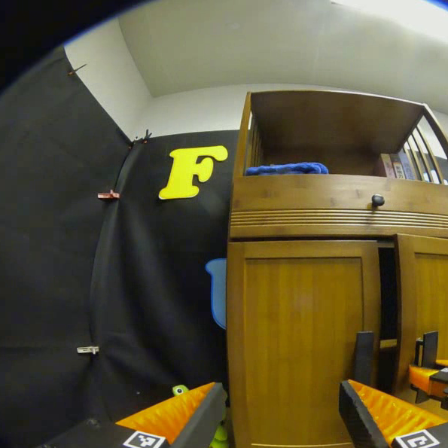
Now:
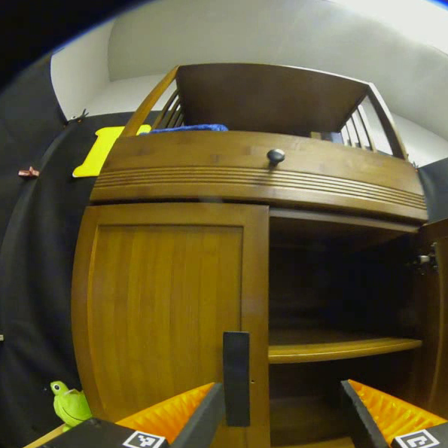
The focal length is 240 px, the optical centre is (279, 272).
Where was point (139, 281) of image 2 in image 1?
[288, 300]
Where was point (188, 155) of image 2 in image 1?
[309, 199]
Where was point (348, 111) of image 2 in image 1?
[408, 130]
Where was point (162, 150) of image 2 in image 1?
[284, 193]
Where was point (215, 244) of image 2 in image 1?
[344, 271]
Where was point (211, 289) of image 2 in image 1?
[343, 304]
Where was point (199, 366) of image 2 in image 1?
[332, 358]
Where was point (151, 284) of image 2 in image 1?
[298, 303]
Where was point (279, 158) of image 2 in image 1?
[380, 201]
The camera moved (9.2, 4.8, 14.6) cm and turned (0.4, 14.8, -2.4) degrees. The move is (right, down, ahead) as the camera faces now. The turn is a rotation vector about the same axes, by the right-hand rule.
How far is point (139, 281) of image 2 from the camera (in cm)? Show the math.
Match in image 1: (288, 300)
Lens distortion: too large to triangulate
Depth ≈ 29.5 cm
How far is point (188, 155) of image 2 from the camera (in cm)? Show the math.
Match in image 1: (309, 199)
Lens distortion: too large to triangulate
Depth ≈ 32.9 cm
